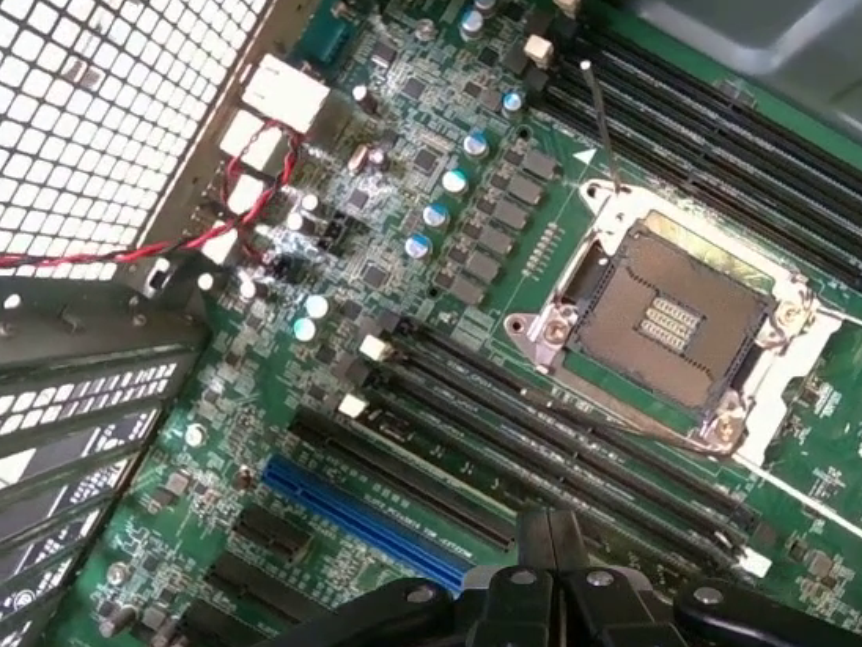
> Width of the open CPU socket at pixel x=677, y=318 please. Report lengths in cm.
8.6
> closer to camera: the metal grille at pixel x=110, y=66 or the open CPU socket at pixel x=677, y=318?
metal grille
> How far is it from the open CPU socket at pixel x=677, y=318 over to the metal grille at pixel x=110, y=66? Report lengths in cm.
18.8
